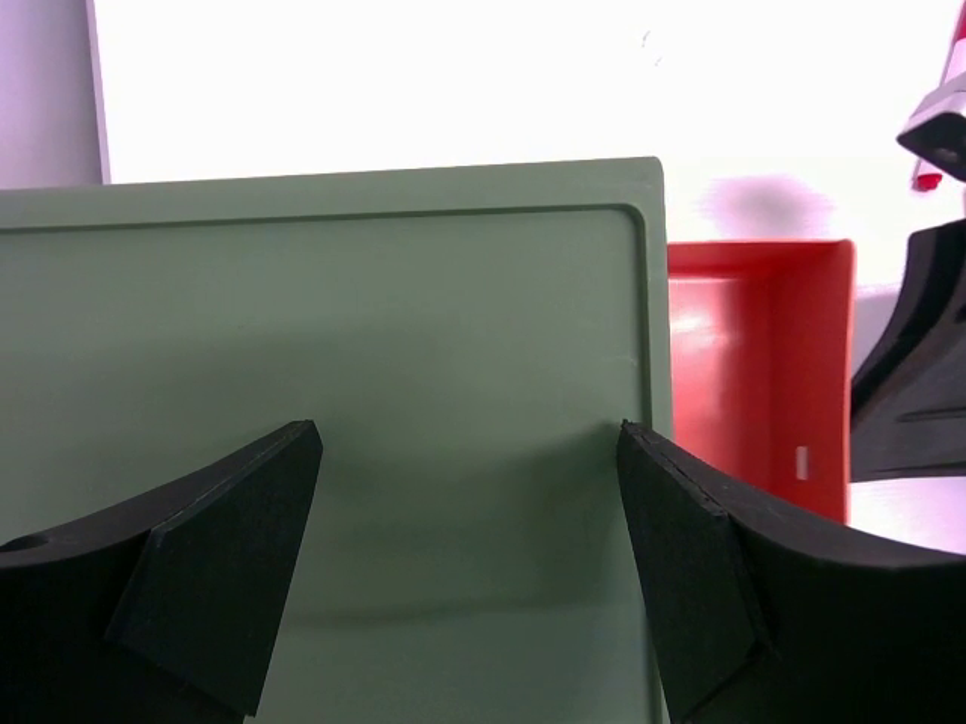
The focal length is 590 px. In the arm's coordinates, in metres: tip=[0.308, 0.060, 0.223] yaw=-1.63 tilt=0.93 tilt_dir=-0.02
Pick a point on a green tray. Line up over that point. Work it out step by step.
Green tray: at (464, 320)
Going straight down, the gripper lands at: (462, 435)
Error right in the image ≈ 0.000 m
Error up in the image ≈ 0.028 m
Image right, in the arm's axes = (cos(yaw), sin(yaw)) = (cos(-1.63), sin(-1.63)) = (-0.059, -0.998)
Image up, in the arm's axes = (-sin(yaw), cos(yaw)) = (0.998, -0.059)
Move = error right × image right + error up × image up = 0.000 × (-0.059, -0.998) + 0.028 × (0.998, -0.059) = (0.028, -0.002) m
New position = tip + move = (0.308, 0.060) + (0.028, -0.002) = (0.336, 0.058) m
Length of the move = √(0.028² + (-0.002)²) = 0.028 m
Already lined up (within 0.02 m)? 0.028 ≥ 0.02, so no
